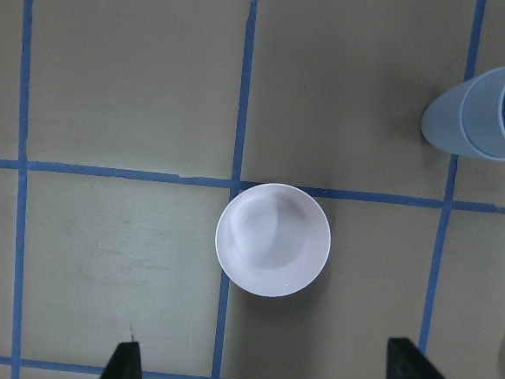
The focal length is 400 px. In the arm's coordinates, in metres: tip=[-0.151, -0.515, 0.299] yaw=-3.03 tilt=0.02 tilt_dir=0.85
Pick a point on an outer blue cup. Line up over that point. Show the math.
Outer blue cup: at (462, 124)
Going straight down, the gripper lands at: (244, 223)
Error right in the picture ≈ 0.184 m
Error up in the picture ≈ 0.101 m
Picture right, in the arm's axes = (cos(yaw), sin(yaw)) = (cos(-3.03), sin(-3.03)) = (-0.994, -0.111)
Picture up, in the arm's axes = (-sin(yaw), cos(yaw)) = (0.111, -0.994)
Move = error right × picture right + error up × picture up = 0.184 × (-0.994, -0.111) + 0.101 × (0.111, -0.994) = (-0.172, -0.121) m
New position = tip + move = (-0.151, -0.515) + (-0.172, -0.121) = (-0.323, -0.636) m
Length of the move = √((-0.172)² + (-0.121)²) = 0.210 m
Lined up before the move (within 0.02 m)? 0.210 ≥ 0.02, so no
